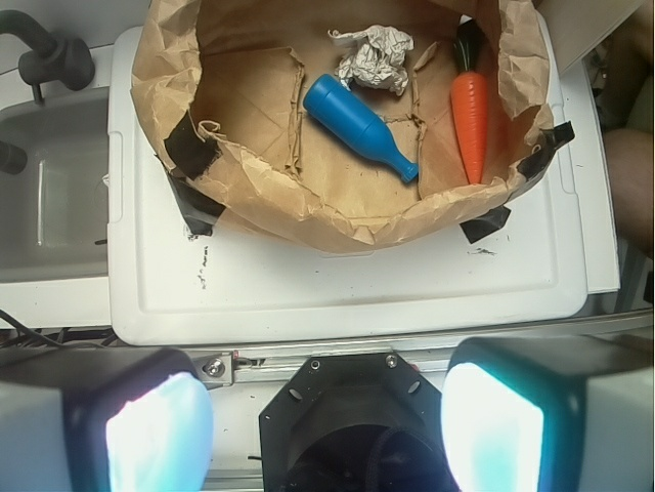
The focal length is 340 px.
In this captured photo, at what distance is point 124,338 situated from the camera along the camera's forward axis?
0.940ft

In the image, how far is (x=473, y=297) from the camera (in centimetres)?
28.4

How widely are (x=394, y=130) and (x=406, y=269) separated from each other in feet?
0.399

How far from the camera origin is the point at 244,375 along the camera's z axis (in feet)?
0.928

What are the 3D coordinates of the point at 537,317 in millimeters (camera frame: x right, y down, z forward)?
(196, 57, 282)

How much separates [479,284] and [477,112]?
0.468 ft

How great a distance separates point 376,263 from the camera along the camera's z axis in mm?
288

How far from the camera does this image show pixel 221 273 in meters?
0.290

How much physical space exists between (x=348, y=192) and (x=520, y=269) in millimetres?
163

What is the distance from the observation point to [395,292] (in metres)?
0.286

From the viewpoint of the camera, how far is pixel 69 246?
0.299 meters

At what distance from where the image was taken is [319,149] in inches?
11.57

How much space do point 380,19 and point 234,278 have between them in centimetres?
26.1

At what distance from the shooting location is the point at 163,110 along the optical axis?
163mm

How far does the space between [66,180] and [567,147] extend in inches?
18.33

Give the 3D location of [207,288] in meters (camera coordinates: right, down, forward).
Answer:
(-0.089, 0.032, 0.289)

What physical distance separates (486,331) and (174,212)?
11.37 inches

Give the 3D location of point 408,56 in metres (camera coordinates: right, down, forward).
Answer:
(0.085, -0.169, 0.287)
